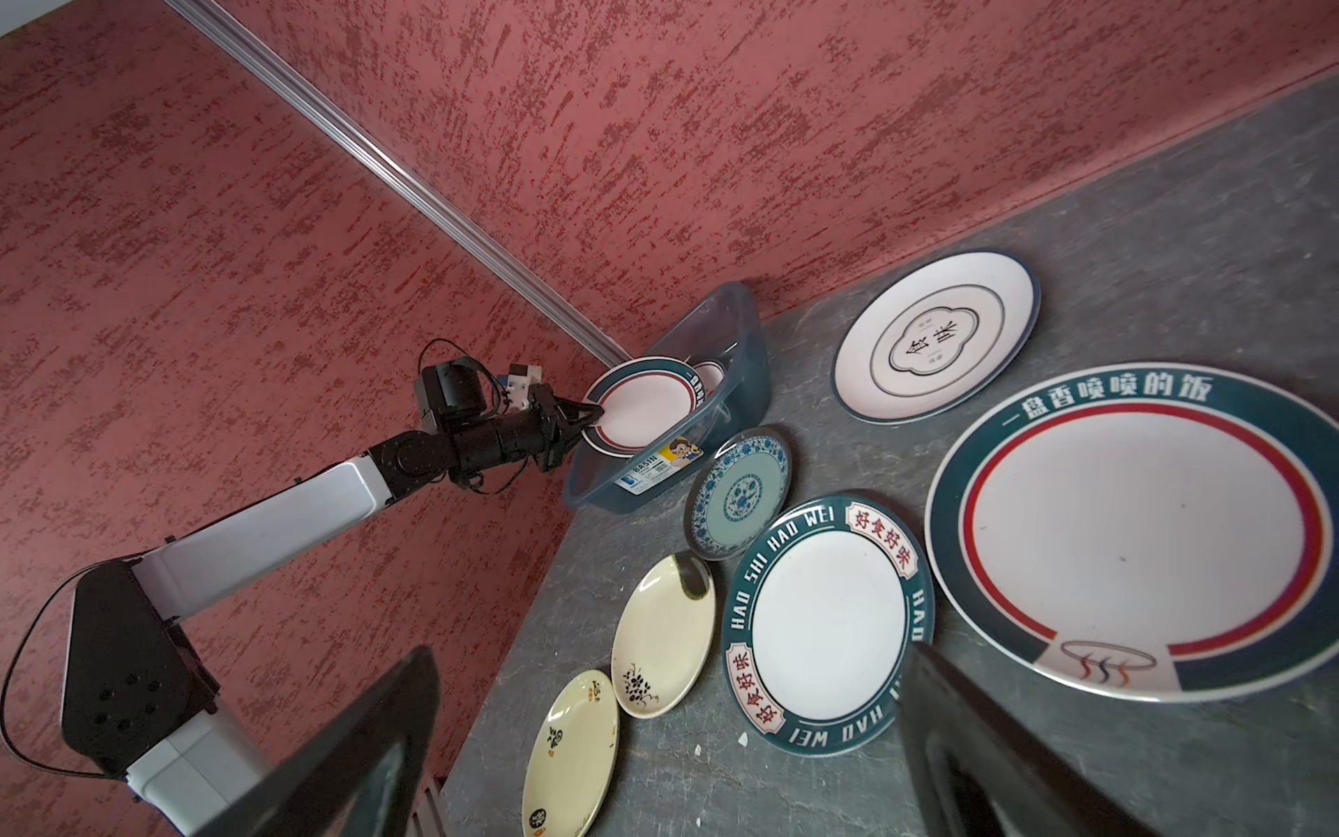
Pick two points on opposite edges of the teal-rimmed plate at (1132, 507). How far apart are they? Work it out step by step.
Real size: about 17.8 cm
Edges: (1132, 363), (1132, 698)
Apparent size = 698 - 363 = 335 px
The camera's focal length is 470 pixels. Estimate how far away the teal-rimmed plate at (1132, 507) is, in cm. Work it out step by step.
Distance from the camera = focal length * real size / apparent size = 470 * 17.8 / 335 = 25.0 cm
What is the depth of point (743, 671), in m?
0.38
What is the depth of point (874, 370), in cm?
46.3
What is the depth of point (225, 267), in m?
0.67
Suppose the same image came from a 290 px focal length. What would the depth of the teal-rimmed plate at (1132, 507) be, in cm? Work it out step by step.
Distance from the camera = focal length * real size / apparent size = 290 * 17.8 / 335 = 15.4 cm
